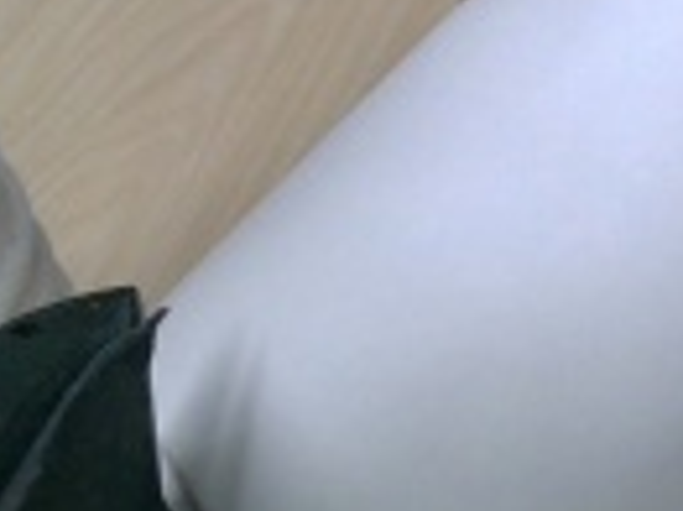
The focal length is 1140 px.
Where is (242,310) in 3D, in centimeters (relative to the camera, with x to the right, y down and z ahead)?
(-1.1, 0.6, 13.0)

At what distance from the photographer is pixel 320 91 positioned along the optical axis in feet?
1.155

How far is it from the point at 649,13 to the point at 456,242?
0.106ft

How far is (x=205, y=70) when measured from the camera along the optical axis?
1.214 ft

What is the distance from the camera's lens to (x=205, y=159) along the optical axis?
33.6cm

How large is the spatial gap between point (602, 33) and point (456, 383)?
0.134 feet

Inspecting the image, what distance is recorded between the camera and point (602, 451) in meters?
0.113

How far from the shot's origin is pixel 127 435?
0.093 meters

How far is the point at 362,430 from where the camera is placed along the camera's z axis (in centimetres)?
11.7

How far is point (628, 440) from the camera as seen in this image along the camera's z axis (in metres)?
0.113

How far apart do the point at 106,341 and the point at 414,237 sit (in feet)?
0.134

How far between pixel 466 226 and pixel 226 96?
24.7cm

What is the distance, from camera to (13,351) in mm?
88

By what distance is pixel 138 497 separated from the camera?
9.5 centimetres

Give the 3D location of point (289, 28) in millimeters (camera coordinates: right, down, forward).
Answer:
(-16, -75, 381)

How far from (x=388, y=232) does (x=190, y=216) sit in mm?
201

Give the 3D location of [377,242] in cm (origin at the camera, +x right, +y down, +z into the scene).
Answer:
(0.4, -0.1, 12.4)
